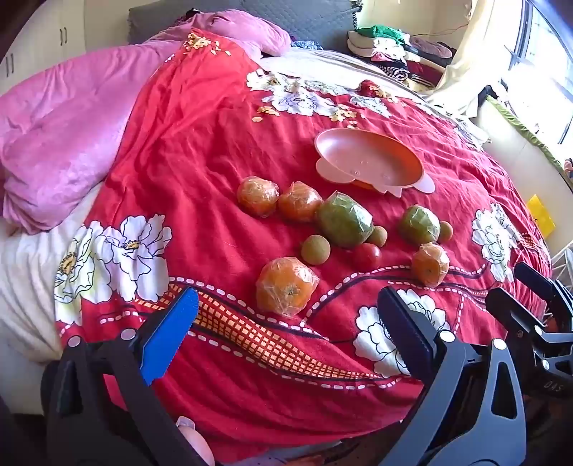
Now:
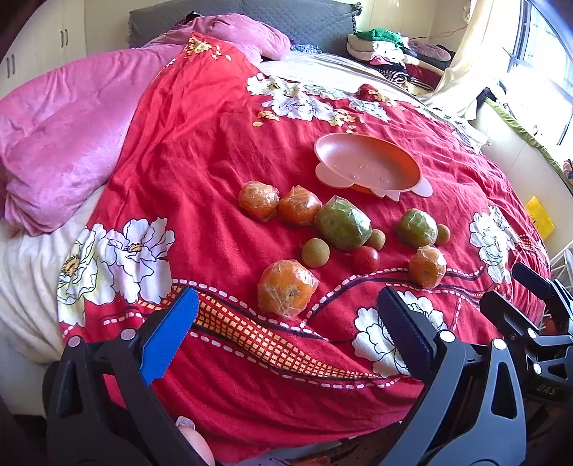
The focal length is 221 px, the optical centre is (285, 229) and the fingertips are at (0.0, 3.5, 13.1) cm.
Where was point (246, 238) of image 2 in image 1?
[245, 234]
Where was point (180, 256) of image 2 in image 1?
[177, 254]
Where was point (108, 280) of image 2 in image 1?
[105, 278]
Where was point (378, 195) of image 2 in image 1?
[380, 191]
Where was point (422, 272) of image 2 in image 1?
[424, 270]
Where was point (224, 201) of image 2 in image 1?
[222, 197]
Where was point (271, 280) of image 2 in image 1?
[269, 278]
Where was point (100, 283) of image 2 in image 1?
[97, 281]
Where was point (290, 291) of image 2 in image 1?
[289, 289]
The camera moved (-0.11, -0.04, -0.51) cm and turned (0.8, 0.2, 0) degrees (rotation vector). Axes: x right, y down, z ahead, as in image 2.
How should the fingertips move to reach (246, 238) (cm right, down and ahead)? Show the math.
In image 1: (245, 234)
Lens distortion: small
Without the rotation = (245, 234) rotated by (-0.8, -0.2, 0) degrees = (244, 237)
Parallax in x = 244 - 246 = -2 px, too small to triangulate
Depth ~ 19.3 cm
Right of the camera = (x - centre x) * depth / focal length = (246 - 285) * 19.3 / 221 = -3.4 cm
Down from the camera = (y - centre y) * depth / focal length = (238 - 229) * 19.3 / 221 = 0.8 cm
Offset = (right, down, depth) - fingertips = (-3.4, 0.8, 19.3) - (0.0, 3.5, 13.1) = (-3.4, -2.7, 6.2) cm
Would closing now pinch that exact spot? no
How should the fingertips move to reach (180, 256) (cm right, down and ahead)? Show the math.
In image 1: (177, 254)
Lens distortion: small
Without the rotation = (177, 254) rotated by (-0.8, -0.2, 0) degrees = (176, 257)
Parallax in x = 176 - 180 = -4 px, too small to triangulate
Depth ~ 17.2 cm
Right of the camera ~ -9.0 cm
Down from the camera ~ 2.4 cm
Offset = (right, down, depth) - fingertips = (-9.0, 2.4, 17.2) - (0.0, 3.5, 13.1) = (-9.0, -1.1, 4.1) cm
Would closing now pinch that exact spot? no
